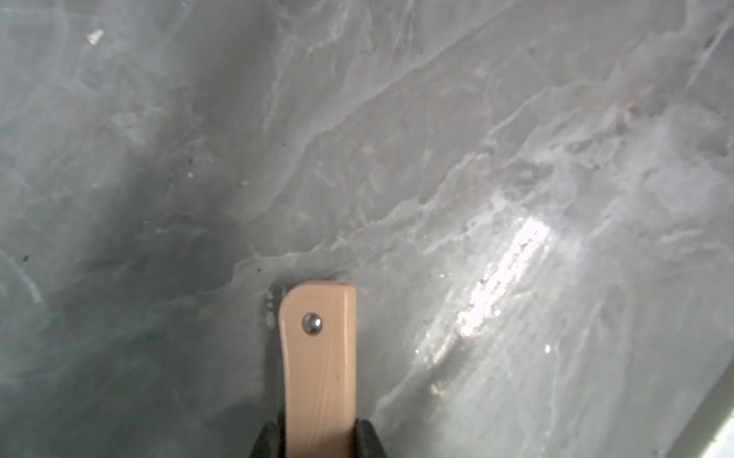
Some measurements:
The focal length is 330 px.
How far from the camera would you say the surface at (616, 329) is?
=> I'd say 11.0cm.
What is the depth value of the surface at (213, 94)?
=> Its depth is about 11.2cm.
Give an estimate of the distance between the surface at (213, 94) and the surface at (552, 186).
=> My estimate is 11.7cm.
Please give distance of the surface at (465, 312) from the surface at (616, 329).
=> Roughly 4.5cm in a straight line.
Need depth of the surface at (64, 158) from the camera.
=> 10.7cm, roughly.
